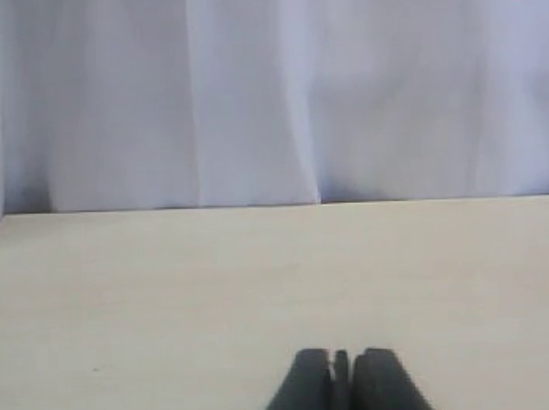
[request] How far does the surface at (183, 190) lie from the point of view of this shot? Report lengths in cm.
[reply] approx. 71.1 cm
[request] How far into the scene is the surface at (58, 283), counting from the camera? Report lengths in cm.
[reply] approx. 61.0 cm
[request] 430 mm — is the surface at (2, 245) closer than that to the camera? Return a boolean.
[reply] false
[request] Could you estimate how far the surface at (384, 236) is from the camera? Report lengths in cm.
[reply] approx. 64.1 cm
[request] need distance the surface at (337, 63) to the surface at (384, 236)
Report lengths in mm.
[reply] approx. 153 mm
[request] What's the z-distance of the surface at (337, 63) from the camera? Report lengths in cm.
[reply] approx. 66.2 cm
